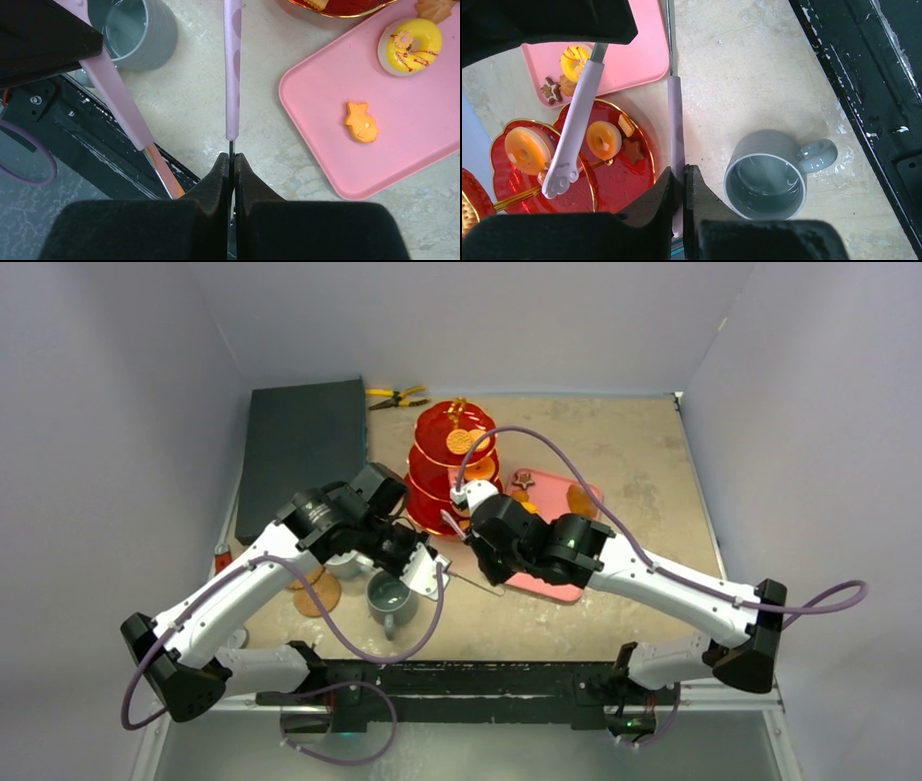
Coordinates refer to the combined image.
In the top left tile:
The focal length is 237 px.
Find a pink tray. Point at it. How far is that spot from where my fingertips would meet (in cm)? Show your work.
Where the fingertips would meet: pixel (231, 157), depth ≈ 15.0 cm
Pink tray: pixel (380, 157), depth ≈ 34.0 cm
Ahead = object depth - fingertip depth = 34.0 - 15.0 = 19.0 cm
Right of the fingertips ≈ 21.3 cm
Down from the fingertips ≈ 1.9 cm
Straight-line distance = sqrt(ahead^2 + right^2 + down^2) = sqrt(19.0^2 + 21.3^2 + 1.9^2) = 28.6 cm
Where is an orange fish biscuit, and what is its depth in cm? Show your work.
Location: (362, 121)
Opposite edges: (350, 101), (368, 142)
Span in pixels = sqrt((368 - 350)^2 + (142 - 101)^2) = 45 px
Real span ≈ 6.1 cm
Distance = focal length * real span / span in pixels = 237 * 6.1 / 45 = 32.1 cm
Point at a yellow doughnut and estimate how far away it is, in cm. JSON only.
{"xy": [409, 46], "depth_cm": 28.3}
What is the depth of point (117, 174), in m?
0.36
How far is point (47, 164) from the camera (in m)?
0.37
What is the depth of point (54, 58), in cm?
9.8
